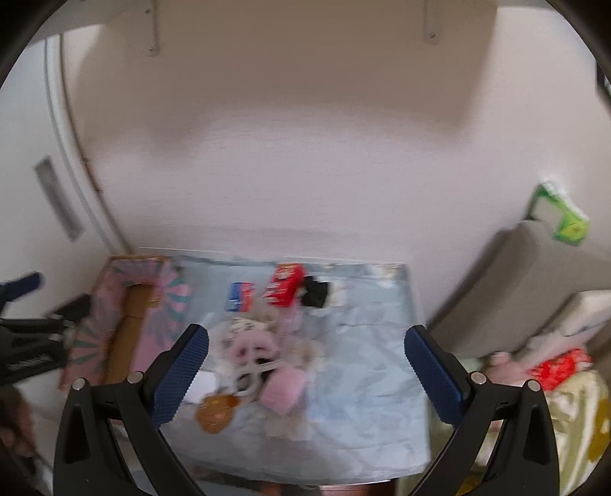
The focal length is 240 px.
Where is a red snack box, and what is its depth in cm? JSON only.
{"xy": [285, 283], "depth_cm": 42.6}
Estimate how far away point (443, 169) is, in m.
0.304
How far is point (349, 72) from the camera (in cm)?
22.6
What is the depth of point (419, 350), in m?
0.090
